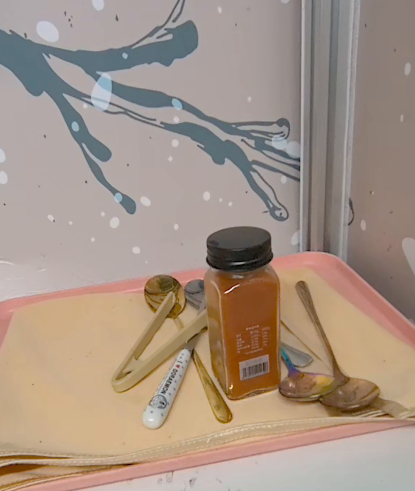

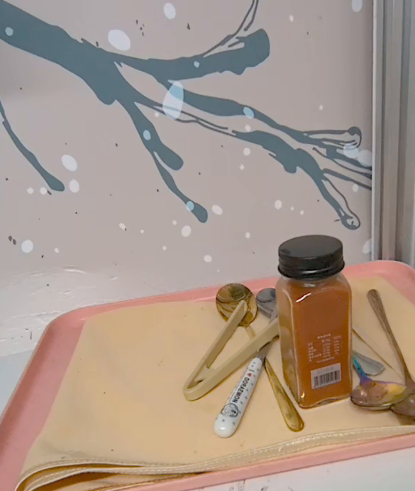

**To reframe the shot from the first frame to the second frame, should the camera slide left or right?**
Left

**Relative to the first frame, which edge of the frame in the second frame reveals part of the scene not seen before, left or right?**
Left

